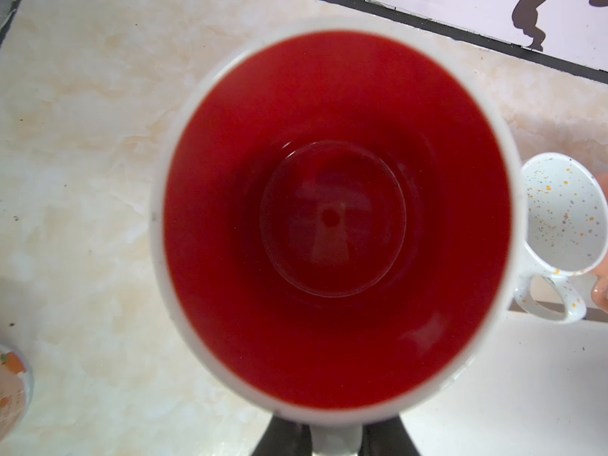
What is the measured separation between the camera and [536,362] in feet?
0.808

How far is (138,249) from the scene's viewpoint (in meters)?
0.247

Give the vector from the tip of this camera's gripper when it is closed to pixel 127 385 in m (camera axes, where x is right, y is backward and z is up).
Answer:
(-0.153, -0.137, -0.074)

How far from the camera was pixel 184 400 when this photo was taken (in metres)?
0.233

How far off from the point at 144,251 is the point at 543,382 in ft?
1.349

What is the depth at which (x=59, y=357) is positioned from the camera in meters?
0.233

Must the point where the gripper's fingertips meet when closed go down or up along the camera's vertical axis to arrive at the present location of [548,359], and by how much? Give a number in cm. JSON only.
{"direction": "down", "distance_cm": 8.3}

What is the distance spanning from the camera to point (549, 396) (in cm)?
24.2

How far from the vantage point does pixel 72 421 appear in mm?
228

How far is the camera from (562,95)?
0.972 feet

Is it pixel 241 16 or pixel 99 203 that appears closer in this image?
pixel 99 203

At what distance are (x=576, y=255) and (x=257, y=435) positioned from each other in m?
0.301

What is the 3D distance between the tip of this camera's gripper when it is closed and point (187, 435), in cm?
20.3

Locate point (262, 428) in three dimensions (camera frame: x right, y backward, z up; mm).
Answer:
(-34, -232, -161)

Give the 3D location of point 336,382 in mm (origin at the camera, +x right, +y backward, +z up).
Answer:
(9, -64, -36)

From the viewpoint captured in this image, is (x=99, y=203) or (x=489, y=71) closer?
(x=99, y=203)

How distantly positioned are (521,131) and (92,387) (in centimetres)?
50.0

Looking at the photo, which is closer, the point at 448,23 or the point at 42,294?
the point at 42,294

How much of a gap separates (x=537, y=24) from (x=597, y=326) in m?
0.359

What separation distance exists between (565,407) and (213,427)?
346 mm

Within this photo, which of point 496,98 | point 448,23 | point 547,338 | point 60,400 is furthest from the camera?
point 448,23

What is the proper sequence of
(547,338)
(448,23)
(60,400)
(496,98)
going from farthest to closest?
(448,23) > (496,98) > (547,338) > (60,400)

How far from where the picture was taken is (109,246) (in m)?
0.246

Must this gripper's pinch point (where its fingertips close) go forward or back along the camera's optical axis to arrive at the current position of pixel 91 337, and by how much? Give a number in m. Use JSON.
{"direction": "forward", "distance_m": 0.141}

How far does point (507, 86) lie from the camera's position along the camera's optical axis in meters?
0.293

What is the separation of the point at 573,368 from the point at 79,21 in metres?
0.611

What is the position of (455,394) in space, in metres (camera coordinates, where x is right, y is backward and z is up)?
(0.148, -0.239, -0.152)
